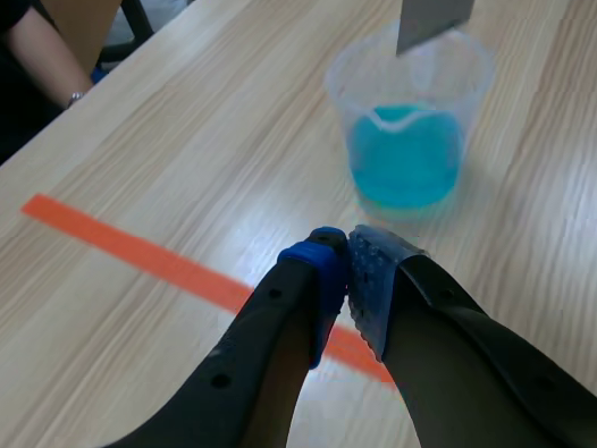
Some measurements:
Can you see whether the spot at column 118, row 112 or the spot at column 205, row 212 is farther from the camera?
The spot at column 118, row 112 is more distant.

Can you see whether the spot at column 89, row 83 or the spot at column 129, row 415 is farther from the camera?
The spot at column 89, row 83 is more distant.

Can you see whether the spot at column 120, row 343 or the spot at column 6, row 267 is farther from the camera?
The spot at column 6, row 267 is more distant.

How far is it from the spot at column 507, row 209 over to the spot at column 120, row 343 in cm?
Looks like 26.2 cm.

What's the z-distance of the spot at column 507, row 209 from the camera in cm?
It's 29.1 cm away.

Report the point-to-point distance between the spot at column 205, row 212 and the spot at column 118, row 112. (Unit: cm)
16.9 cm

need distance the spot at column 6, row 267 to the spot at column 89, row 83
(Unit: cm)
approx 42.3 cm

